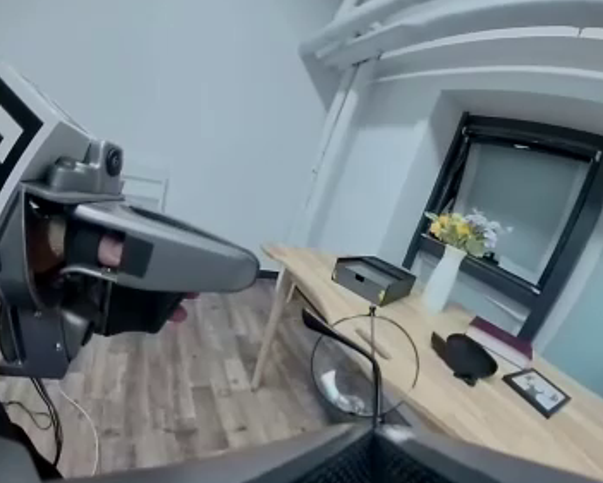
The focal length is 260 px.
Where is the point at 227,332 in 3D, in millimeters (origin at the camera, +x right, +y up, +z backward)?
(-491, -558, -1638)

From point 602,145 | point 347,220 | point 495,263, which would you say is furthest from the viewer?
point 347,220

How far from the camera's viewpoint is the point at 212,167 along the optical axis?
2050 millimetres

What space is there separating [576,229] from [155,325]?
1.433m

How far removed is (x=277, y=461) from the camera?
0.217 feet

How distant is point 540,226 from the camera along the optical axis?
1030 millimetres

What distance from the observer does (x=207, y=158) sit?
201.7 centimetres

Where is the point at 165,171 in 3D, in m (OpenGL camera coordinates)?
(-1.000, 0.529, -1.951)

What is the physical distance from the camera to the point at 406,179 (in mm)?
1454

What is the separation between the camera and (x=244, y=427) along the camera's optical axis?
978 millimetres

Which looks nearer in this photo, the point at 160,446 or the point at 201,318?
the point at 160,446

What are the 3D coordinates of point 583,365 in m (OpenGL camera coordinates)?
(1.273, -0.523, -0.638)

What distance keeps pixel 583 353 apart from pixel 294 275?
1363mm

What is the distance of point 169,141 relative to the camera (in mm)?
1902

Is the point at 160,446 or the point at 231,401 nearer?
the point at 160,446

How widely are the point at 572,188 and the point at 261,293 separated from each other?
2324mm

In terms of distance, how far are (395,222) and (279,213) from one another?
1.095 metres

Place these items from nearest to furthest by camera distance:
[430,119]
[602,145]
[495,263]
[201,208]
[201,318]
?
[602,145] < [495,263] < [430,119] < [201,318] < [201,208]

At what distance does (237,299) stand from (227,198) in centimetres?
79.1

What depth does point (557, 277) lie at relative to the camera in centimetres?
79.7

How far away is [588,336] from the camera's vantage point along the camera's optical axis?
65.7 centimetres

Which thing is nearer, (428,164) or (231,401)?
(231,401)

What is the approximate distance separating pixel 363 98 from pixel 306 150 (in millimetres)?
608
